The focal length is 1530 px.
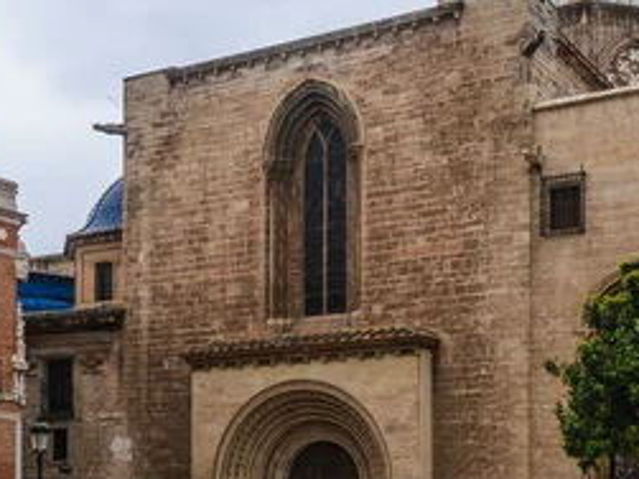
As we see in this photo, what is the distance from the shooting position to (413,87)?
35.8 metres

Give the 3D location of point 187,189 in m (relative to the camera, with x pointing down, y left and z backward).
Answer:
(-1.27, 3.40, -39.19)

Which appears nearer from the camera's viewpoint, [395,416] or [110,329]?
[395,416]

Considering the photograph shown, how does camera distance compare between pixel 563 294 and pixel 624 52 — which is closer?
pixel 563 294

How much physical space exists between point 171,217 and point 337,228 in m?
4.72

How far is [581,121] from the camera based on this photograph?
3298 cm

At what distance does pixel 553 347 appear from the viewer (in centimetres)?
3252

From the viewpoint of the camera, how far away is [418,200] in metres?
35.2

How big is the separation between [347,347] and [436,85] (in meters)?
6.42

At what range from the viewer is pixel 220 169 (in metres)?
38.7

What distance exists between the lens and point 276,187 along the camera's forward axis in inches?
1493

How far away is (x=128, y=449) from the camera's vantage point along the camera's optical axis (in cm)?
3901

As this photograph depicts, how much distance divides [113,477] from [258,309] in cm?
605

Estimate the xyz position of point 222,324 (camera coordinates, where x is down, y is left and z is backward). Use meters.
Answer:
(2.11, 2.40, -37.96)

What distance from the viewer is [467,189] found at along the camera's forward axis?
113 feet

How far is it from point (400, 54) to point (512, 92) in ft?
11.0

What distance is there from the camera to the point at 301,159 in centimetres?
3821

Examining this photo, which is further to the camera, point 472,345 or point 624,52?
point 624,52

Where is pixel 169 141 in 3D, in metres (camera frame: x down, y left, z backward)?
(-2.55, 3.91, -39.73)

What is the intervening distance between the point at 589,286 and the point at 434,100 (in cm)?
603

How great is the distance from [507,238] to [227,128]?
28.7 feet
